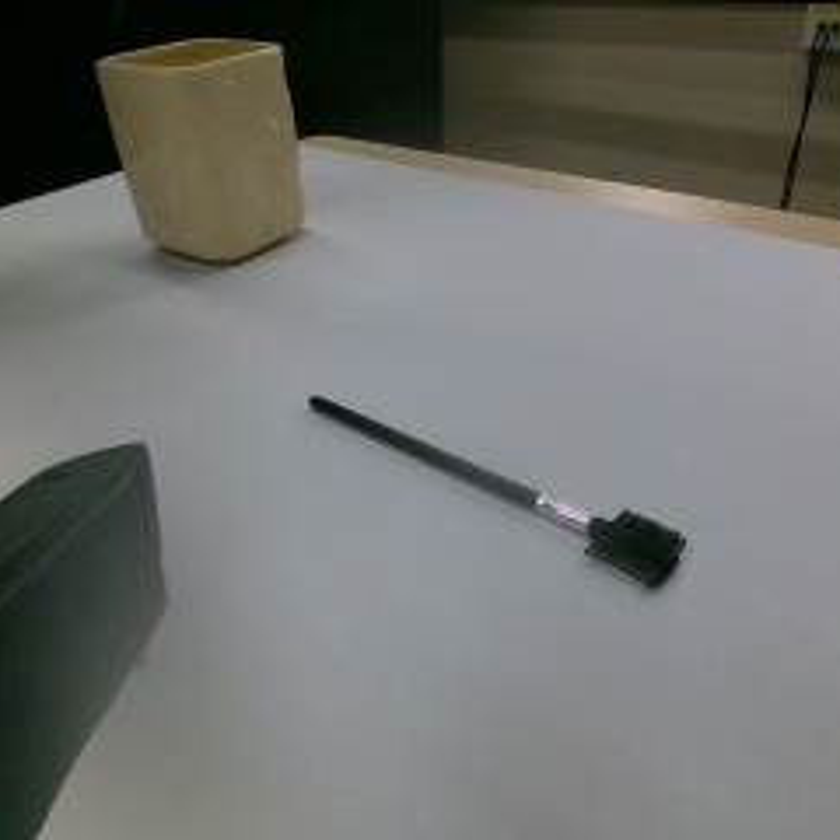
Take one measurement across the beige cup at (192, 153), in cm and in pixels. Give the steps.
True span ≈ 10.0 cm
Opposite edges: (123, 168), (294, 133)
Span in the image = √((294 - 123)² + (168 - 133)²) = 175 px
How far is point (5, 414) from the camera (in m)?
0.327
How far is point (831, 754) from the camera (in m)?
0.177
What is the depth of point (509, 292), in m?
0.398
